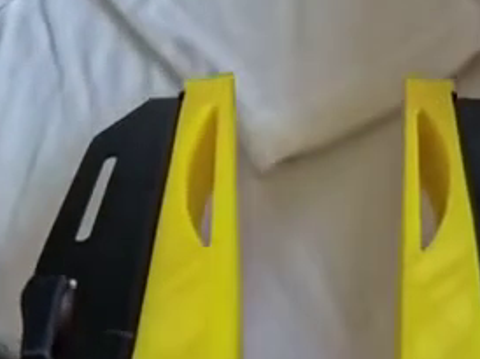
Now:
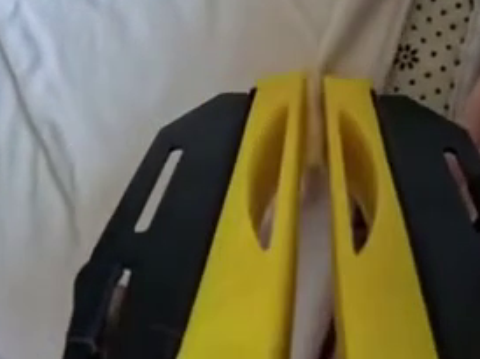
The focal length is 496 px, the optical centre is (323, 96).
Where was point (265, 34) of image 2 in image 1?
out of view
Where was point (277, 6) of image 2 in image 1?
out of view
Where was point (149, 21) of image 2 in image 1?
out of view
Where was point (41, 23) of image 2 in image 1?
out of view
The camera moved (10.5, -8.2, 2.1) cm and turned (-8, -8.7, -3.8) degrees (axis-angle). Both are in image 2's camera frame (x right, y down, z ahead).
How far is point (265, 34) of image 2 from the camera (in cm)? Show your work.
In image 1: out of view, so can't triangulate
Depth ≈ 21.5 cm
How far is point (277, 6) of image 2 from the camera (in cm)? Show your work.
In image 1: out of view, so can't triangulate
Depth ≈ 21.7 cm
